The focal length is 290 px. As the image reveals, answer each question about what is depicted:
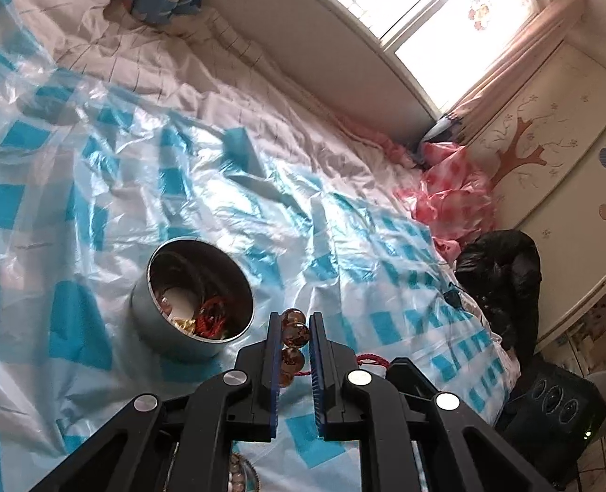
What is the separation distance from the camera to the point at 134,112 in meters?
0.364

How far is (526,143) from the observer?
50.72 inches

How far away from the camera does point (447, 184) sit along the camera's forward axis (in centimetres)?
121.0

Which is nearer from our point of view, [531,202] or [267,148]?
[267,148]

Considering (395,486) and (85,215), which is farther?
(85,215)

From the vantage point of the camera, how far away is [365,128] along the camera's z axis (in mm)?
1255

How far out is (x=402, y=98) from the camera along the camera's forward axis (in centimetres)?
123.4

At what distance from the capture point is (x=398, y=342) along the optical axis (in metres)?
0.427

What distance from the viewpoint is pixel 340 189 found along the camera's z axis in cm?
78.3

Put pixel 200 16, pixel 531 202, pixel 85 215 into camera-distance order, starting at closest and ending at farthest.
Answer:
pixel 85 215 < pixel 200 16 < pixel 531 202

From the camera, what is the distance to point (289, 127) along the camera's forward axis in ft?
2.379

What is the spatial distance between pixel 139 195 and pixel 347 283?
12.65 inches

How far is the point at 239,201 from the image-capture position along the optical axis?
0.413m

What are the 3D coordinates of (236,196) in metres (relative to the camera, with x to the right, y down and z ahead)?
(-0.097, -0.074, 0.416)

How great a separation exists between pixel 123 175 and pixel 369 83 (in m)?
1.164

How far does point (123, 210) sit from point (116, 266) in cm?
7.1

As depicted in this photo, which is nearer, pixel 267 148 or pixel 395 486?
pixel 395 486

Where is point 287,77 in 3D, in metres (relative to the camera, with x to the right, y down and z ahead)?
(-0.051, -0.628, 0.953)

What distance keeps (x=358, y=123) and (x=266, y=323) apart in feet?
3.895

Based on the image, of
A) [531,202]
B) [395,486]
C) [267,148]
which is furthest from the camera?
[531,202]

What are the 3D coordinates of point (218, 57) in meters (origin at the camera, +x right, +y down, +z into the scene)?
(-0.255, -0.587, 0.736)

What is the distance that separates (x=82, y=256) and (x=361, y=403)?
212mm

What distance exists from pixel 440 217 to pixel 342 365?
1.190 metres
